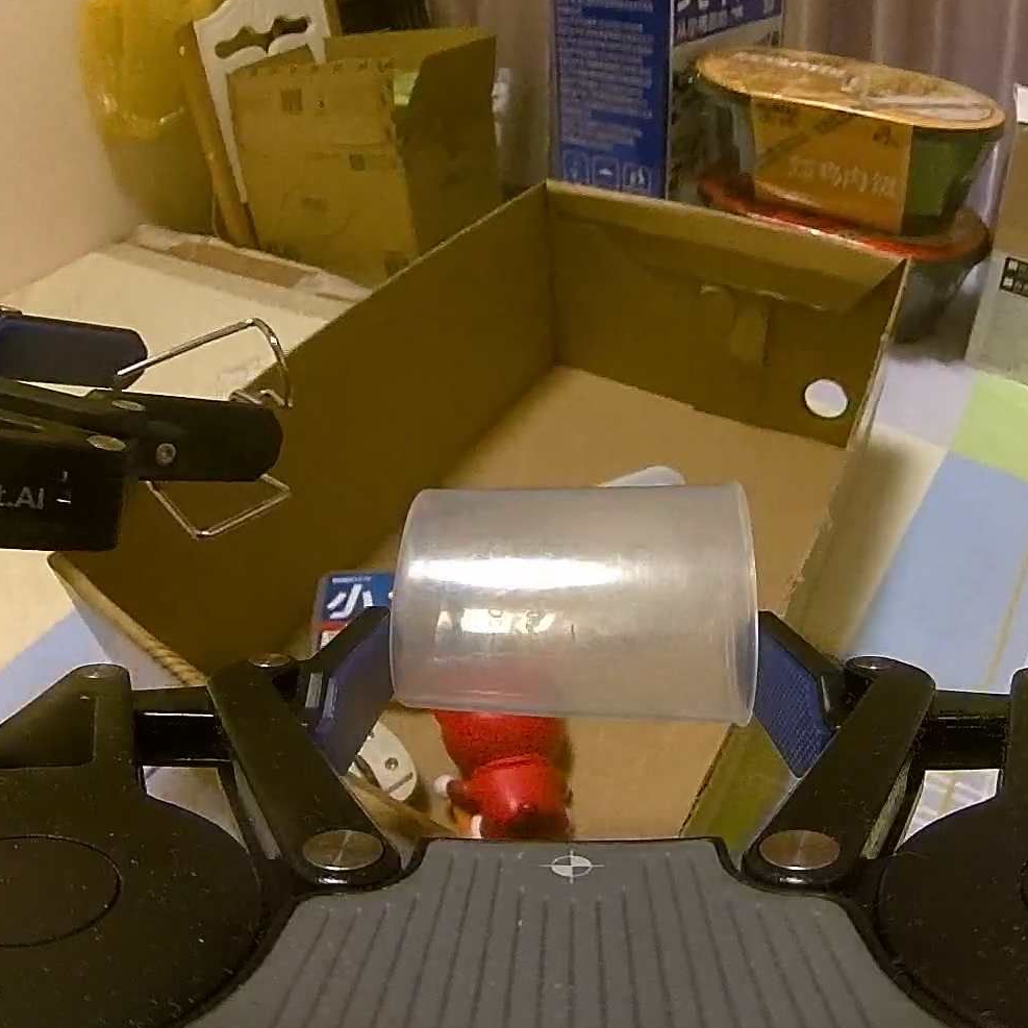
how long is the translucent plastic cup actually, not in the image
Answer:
Approx. 6.2 centimetres.
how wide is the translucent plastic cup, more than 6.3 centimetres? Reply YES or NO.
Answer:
NO.
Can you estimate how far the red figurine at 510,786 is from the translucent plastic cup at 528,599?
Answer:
Approx. 16.3 centimetres.
